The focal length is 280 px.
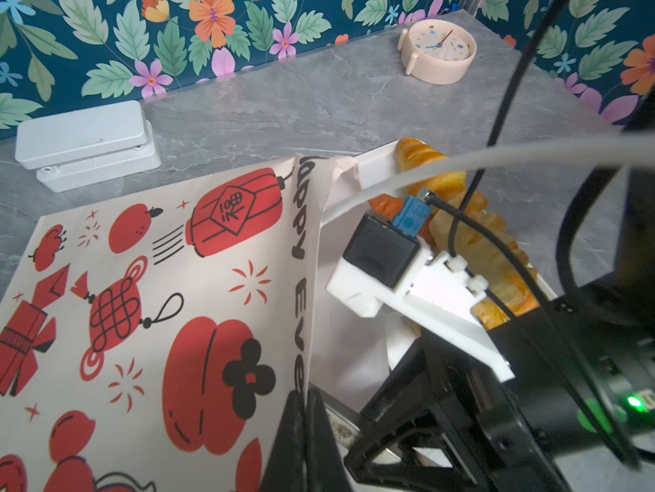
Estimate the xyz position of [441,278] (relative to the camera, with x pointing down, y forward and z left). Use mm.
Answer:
(16, 144, -57)

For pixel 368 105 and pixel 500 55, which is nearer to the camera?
pixel 368 105

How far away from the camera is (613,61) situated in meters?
0.546

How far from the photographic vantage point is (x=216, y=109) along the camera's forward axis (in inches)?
16.96

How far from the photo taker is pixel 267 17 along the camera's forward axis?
0.466 metres

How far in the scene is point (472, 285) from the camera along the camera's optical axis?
14.4cm

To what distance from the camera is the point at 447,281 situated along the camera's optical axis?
144 mm

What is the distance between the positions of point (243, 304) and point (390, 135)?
39.8 centimetres

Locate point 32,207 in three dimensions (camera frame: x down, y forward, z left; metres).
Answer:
(-0.046, 0.321, 0.376)

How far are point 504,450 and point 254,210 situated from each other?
0.486ft

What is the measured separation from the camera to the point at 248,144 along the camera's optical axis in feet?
1.335

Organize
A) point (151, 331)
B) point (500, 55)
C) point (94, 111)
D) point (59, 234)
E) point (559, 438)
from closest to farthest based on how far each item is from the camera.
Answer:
point (559, 438) < point (151, 331) < point (59, 234) < point (94, 111) < point (500, 55)

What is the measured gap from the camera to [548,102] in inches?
20.95

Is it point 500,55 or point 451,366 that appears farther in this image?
point 500,55

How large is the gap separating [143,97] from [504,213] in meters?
0.593

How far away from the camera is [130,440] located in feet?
0.393

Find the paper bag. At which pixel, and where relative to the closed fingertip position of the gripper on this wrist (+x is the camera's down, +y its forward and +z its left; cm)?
(143,319), offset (-1.3, 5.6, 9.8)

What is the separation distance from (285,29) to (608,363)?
590 mm
